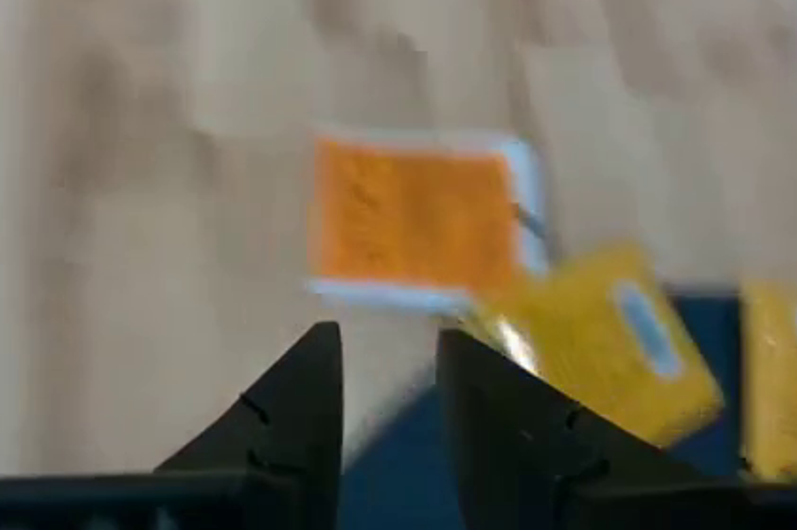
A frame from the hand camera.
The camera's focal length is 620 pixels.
Distance from the fingertips to the orange packet near column 417, row 216: 4 in.
